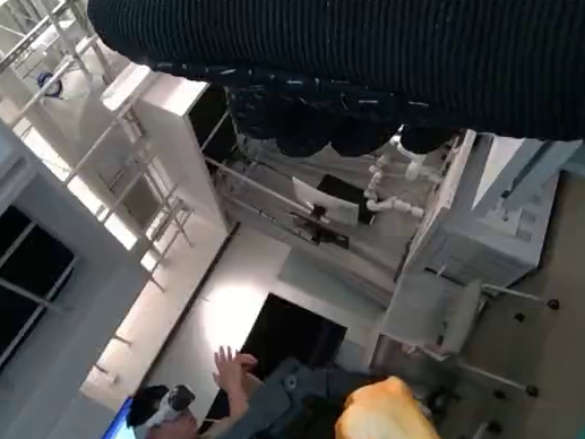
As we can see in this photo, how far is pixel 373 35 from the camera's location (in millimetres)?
69

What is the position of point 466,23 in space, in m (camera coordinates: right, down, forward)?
(0.025, -0.028, 0.063)

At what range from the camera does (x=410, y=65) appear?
0.07 metres

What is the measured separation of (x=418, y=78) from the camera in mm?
69

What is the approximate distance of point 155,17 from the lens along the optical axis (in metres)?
0.08

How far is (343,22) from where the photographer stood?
0.07 meters

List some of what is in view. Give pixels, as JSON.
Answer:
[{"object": "person", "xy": [187, 420]}]

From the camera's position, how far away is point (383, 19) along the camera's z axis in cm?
6.7

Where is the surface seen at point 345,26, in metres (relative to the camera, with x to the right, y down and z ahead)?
(0.008, -0.030, 0.069)

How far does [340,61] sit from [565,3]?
3.2 cm

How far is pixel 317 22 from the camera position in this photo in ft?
0.23

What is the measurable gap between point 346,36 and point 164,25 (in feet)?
0.11

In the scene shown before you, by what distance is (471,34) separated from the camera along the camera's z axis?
0.06m

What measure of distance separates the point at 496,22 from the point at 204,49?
0.05 m
